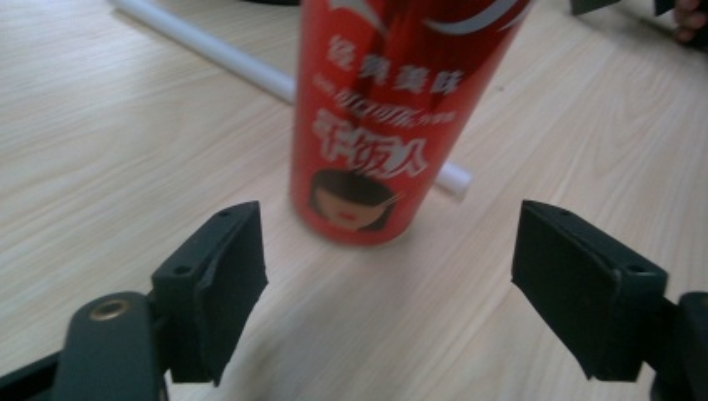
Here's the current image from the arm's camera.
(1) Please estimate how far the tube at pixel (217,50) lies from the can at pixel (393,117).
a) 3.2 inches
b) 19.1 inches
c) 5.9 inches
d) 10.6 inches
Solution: c
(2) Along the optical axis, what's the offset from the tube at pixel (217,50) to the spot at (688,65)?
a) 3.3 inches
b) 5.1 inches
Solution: b
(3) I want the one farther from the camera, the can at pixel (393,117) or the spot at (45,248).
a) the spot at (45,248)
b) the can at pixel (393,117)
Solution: a
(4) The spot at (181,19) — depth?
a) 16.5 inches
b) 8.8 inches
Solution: b
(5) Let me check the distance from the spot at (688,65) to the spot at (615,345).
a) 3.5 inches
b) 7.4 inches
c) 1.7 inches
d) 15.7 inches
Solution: d
